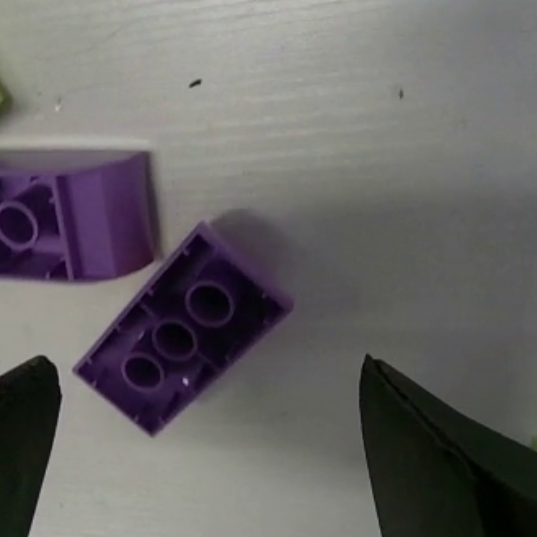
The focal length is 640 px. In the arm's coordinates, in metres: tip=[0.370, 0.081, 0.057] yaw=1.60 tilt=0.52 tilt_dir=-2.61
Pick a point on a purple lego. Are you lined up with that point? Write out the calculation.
Purple lego: pixel (204, 309)
Spot straight below the gripper: (235, 331)
Offset right in the picture ≈ -0.009 m
Offset up in the picture ≈ 0.005 m
Picture right, in the arm's axes = (cos(yaw), sin(yaw)) = (cos(1.60), sin(1.60)) = (-0.029, 1.000)
Picture up, in the arm's axes = (-sin(yaw), cos(yaw)) = (-1.000, -0.029)
Move = offset right · picture right + offset up · picture up = -0.009 · (-0.029, 1.000) + 0.005 · (-1.000, -0.029) = (-0.005, -0.009) m
New position = tip + move = (0.370, 0.081) + (-0.005, -0.009) = (0.365, 0.072) m
Distance to move = √((-0.005)² + (-0.009)²) = 0.010 m
Lined up (within 0.02 m)? 0.010 < 0.02, so yes
